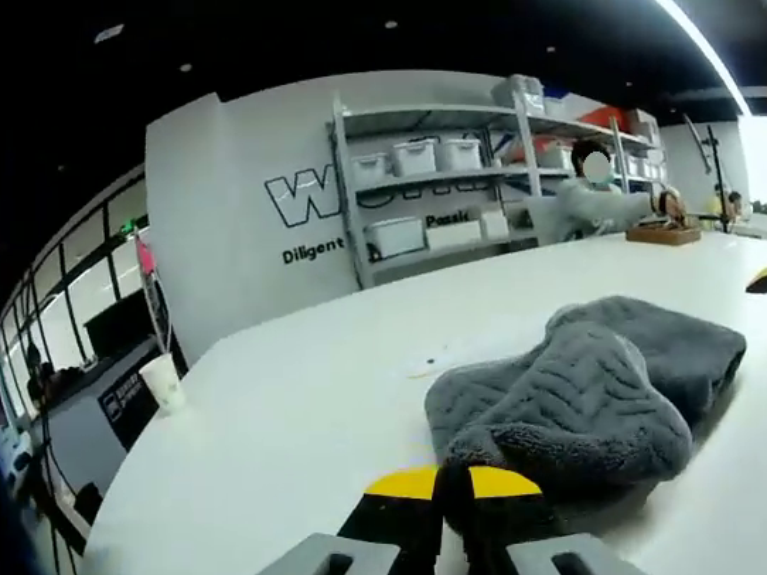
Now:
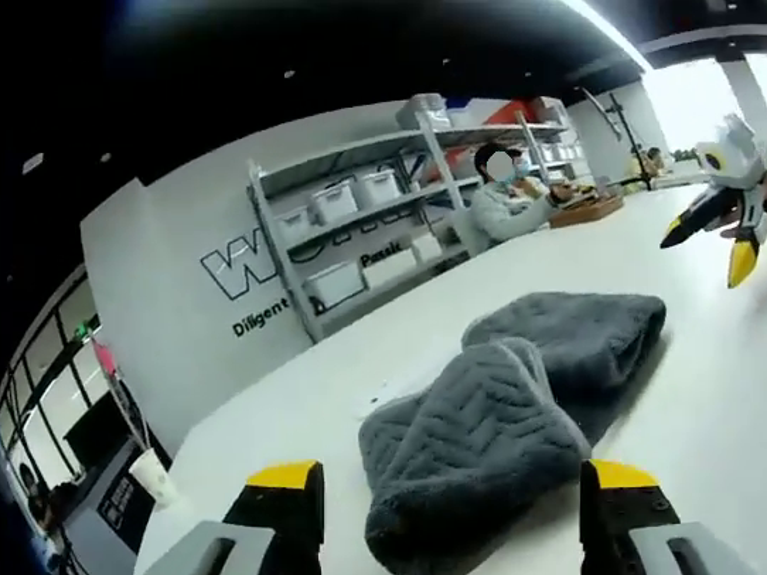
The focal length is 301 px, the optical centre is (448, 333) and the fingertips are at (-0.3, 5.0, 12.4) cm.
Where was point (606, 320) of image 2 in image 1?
[698, 343]
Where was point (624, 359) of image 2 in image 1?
[714, 386]
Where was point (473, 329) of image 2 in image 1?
[564, 314]
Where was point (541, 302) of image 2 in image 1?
[630, 307]
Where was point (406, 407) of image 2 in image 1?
[498, 370]
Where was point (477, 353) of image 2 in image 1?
[586, 326]
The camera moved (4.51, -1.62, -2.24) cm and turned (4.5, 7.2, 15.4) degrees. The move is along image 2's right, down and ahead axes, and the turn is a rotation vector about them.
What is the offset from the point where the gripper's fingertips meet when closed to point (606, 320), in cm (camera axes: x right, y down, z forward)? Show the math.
Same point in image 1: (698, 343)
Lens distortion: too large to triangulate
Depth by eye ~ 22.5 cm
Right of the camera ~ 13.1 cm
Down from the camera ~ -1.0 cm
From the fingertips = (right, down, depth) - fingertips = (13.1, -1.0, 22.5) - (-0.3, 5.0, 12.4) = (13.4, -6.0, 10.1) cm
Between the fingers? no
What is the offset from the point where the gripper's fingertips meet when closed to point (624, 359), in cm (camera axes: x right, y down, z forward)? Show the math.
Same point in image 1: (714, 386)
Lens distortion: too large to triangulate
Depth by eye ~ 19.9 cm
Right of the camera ~ 13.3 cm
Down from the camera ~ 1.9 cm
From the fingertips = (right, down, depth) - fingertips = (13.3, 1.9, 19.9) - (-0.3, 5.0, 12.4) = (13.6, -3.1, 7.5) cm
Between the fingers? no
